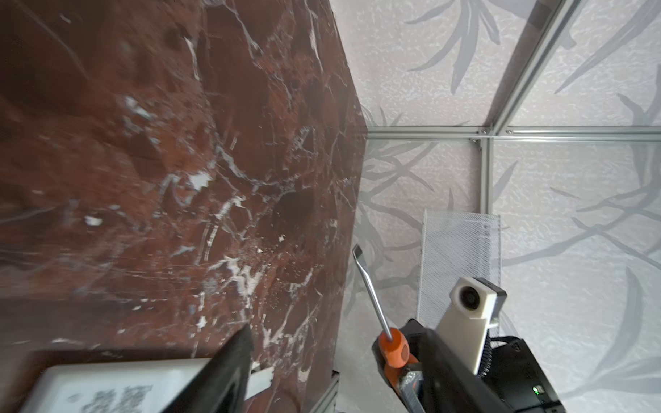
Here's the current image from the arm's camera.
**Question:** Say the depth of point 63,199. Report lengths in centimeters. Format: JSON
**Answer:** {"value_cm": 13.5}

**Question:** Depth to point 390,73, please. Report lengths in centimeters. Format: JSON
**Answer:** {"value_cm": 61.4}

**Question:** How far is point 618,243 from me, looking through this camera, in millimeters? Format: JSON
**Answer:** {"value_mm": 600}

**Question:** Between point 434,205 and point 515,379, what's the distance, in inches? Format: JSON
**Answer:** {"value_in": 21.5}

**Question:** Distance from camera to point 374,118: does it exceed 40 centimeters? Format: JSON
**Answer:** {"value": true}

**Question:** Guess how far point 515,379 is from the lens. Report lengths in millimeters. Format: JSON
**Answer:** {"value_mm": 257}

